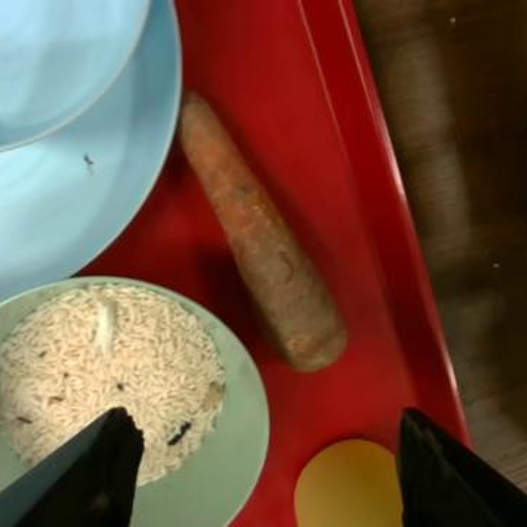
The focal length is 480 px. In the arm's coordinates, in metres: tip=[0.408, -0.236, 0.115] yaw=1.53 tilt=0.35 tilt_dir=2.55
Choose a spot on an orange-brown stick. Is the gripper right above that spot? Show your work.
Orange-brown stick: at (294, 305)
Where the gripper would land: (216, 297)
Gap right in the picture ~ 0.029 m
Gap up in the picture ~ 0.002 m
Picture right, in the arm's axes = (cos(yaw), sin(yaw)) = (cos(1.53), sin(1.53)) = (0.041, 0.999)
Picture up, in the arm's axes = (-sin(yaw), cos(yaw)) = (-0.999, 0.041)
Move = gap right * picture right + gap up * picture up = 0.029 * (0.041, 0.999) + 0.002 * (-0.999, 0.041) = (-0.001, 0.029) m
Goal = tip + move = (0.408, -0.236) + (-0.001, 0.029) = (0.407, -0.207) m
Length of the move = sqrt((-0.001)**2 + 0.029**2) = 0.029 m
Lined up (within 0.02 m)? 0.029 >= 0.02, so no
